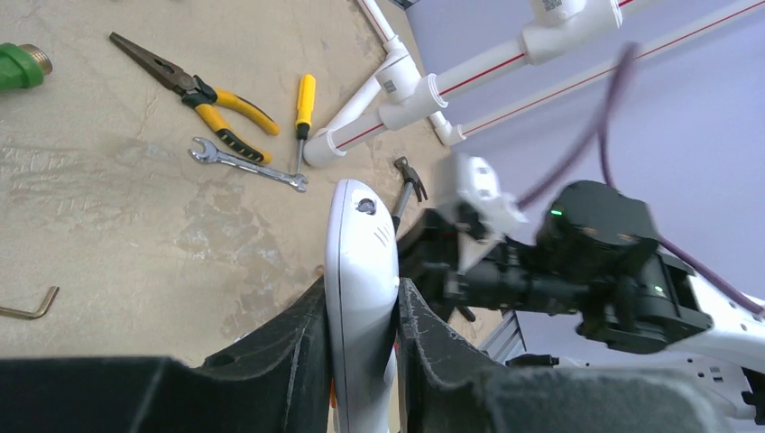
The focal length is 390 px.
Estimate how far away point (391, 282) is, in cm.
10.9
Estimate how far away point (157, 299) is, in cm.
28.9
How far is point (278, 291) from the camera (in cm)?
37.9
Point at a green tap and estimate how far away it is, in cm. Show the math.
Pixel: (24, 62)
Opposite edges: (26, 44), (26, 87)
Size in the image = 87 - 44 = 43 px
Physical size ≈ 2.7 cm
Distance from the camera = focal length × physical size / size in the image = 390 × 2.7 / 43 = 24.5 cm
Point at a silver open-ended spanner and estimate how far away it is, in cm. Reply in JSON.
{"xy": [211, 155], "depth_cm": 35.6}
